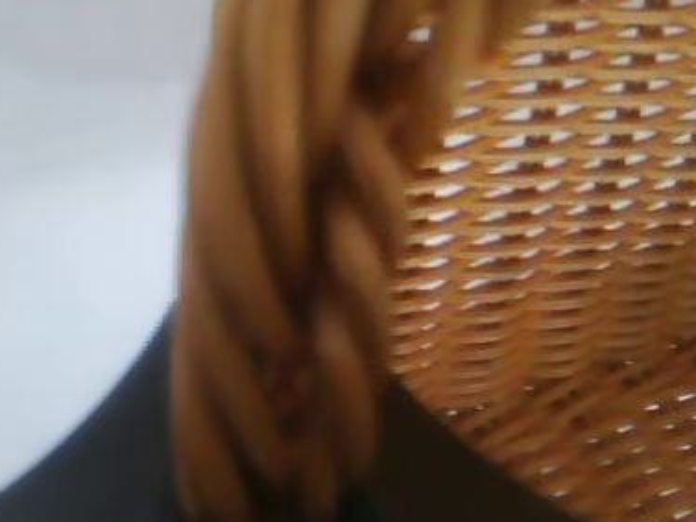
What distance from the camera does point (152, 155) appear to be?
9.93 inches

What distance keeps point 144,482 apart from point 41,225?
185 millimetres

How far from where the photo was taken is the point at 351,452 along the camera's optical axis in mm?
83

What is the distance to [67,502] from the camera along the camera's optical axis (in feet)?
0.237

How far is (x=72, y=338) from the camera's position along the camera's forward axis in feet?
0.874

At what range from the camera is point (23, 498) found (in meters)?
0.073

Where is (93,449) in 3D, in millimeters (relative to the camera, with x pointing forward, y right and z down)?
(82, -22, 16)

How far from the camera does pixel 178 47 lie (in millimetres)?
242

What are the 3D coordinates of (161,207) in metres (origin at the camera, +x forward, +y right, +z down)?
(0.260, -0.051, -0.015)

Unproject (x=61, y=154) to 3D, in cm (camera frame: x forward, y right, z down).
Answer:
(24.2, -7.4, -2.8)

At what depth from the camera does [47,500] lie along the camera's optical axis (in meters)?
0.073

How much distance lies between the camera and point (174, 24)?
0.784ft

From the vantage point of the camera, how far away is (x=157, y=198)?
0.848 feet
